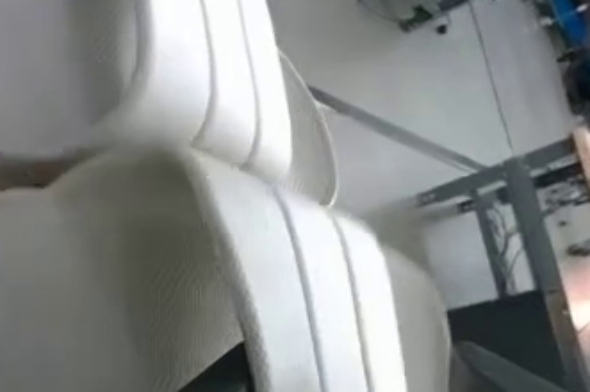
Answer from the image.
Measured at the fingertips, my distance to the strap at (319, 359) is 0.7 in.
